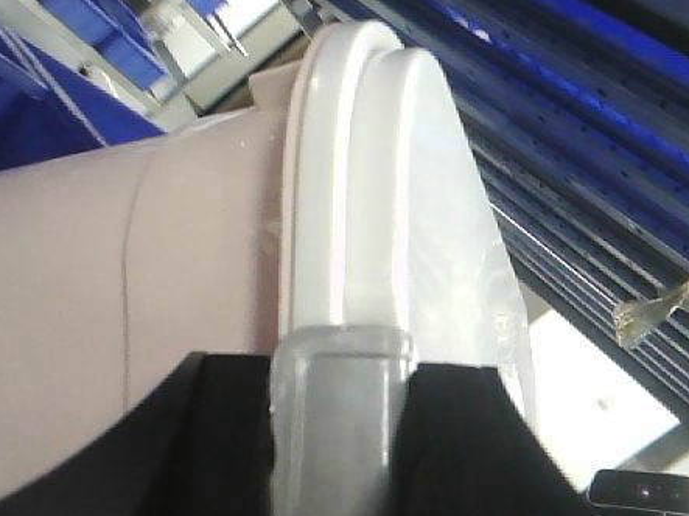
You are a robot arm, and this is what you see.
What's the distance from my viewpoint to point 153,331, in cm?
17.8 cm.

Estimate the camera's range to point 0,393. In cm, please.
20.1 cm.

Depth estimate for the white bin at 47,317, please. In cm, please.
19.8 cm.

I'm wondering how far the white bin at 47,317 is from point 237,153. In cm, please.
6.7 cm.

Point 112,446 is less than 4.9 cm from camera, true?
No.

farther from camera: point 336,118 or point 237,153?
Point 237,153.

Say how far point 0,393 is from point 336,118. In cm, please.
11.8 cm.

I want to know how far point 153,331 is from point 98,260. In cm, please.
3.0 cm.

